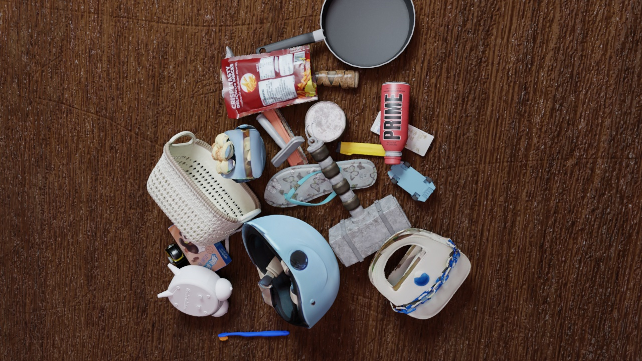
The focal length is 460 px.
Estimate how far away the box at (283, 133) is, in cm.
106.3
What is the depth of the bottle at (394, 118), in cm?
101.0
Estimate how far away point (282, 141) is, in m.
1.011
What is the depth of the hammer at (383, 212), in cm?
100.5
